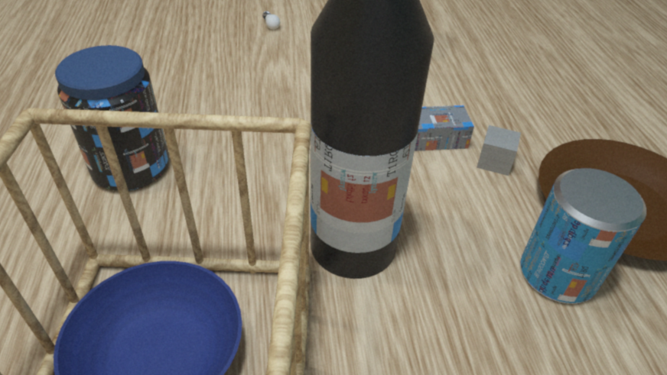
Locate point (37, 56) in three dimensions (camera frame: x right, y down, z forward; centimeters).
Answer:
(-44.1, -19.5, 77.6)

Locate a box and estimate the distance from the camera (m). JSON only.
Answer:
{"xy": [444, 128], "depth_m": 0.624}

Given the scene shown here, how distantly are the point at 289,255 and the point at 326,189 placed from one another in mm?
151

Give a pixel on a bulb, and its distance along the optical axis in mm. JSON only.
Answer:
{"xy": [271, 20], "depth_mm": 842}

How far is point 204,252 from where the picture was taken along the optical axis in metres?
0.521

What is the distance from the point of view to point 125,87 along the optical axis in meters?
0.501

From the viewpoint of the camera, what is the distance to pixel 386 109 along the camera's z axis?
1.207ft

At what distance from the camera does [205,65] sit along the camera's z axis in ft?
2.539

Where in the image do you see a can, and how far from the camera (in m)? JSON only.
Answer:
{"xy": [580, 234], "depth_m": 0.428}

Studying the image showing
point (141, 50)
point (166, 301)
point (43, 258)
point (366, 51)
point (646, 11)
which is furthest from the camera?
point (646, 11)

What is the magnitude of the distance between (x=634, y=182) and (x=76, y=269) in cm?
61.2

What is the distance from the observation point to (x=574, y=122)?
2.292ft

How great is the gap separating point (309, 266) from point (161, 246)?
153 mm

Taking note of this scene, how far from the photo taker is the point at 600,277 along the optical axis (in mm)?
462

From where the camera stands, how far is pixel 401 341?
0.457 m

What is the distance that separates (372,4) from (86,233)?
326 millimetres

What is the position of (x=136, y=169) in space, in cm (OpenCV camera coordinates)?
(-21.0, -2.0, 55.8)

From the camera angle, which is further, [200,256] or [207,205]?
[207,205]

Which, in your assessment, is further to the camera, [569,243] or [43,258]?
[43,258]

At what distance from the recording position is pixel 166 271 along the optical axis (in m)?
0.467

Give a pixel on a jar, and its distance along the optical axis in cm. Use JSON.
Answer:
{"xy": [115, 91], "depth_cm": 49.6}
